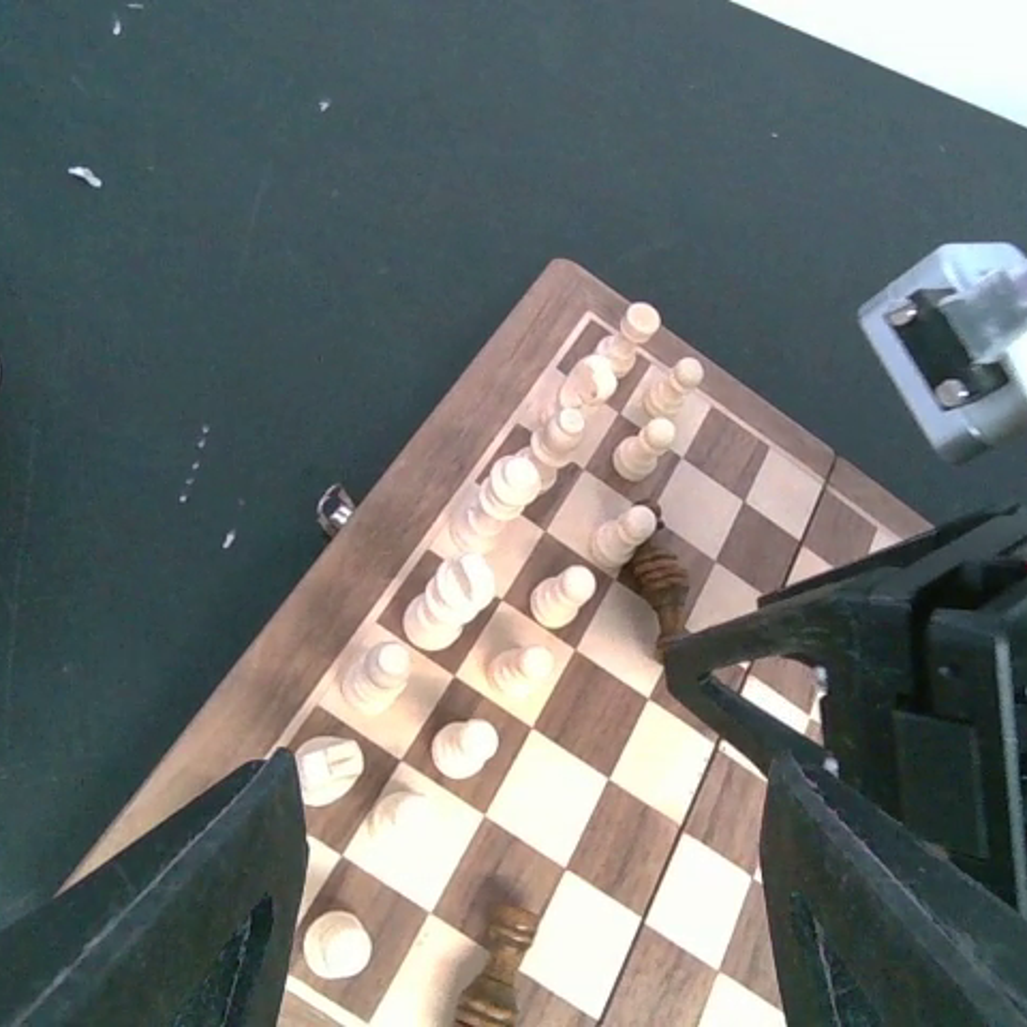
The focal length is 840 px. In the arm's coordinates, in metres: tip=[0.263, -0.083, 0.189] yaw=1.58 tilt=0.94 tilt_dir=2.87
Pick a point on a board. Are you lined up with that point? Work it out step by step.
Board: pixel (610, 818)
Going straight down, the gripper lands at: (330, 869)
Gap right in the picture ~ 0.084 m
Gap up in the picture ~ 0.017 m
Picture right, in the arm's axes = (cos(yaw), sin(yaw)) = (cos(1.58), sin(1.58)) = (-0.009, 1.000)
Picture up, in the arm's axes = (-sin(yaw), cos(yaw)) = (-1.000, -0.009)
Move = gap right * picture right + gap up * picture up = 0.084 * (-0.009, 1.000) + 0.017 * (-1.000, -0.009) = (-0.018, 0.084) m
Target = tip + move = (0.263, -0.083) + (-0.018, 0.084) = (0.245, 0.001) m
Distance to move = sqrt((-0.018)**2 + 0.084**2) = 0.086 m
Lined up (within 0.02 m)? 0.086 >= 0.02, so no
